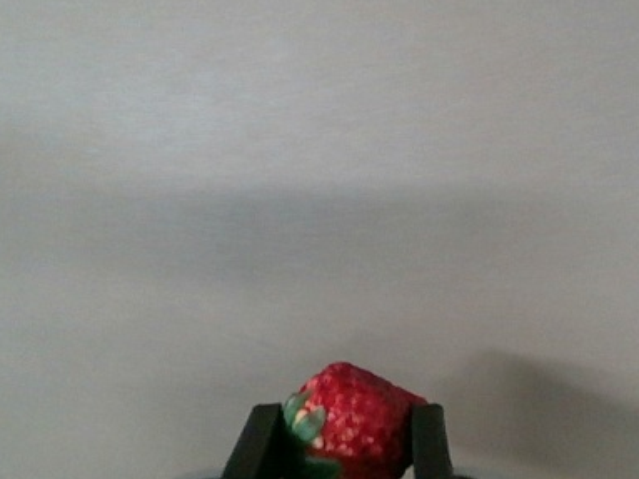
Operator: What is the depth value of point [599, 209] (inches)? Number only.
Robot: 7.3
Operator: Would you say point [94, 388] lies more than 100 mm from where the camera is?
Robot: Yes
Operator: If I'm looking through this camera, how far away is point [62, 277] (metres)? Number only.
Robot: 0.276
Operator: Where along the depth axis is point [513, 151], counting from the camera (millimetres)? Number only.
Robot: 195
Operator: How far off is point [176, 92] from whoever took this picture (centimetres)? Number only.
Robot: 24.8
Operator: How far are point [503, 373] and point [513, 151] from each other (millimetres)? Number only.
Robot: 70
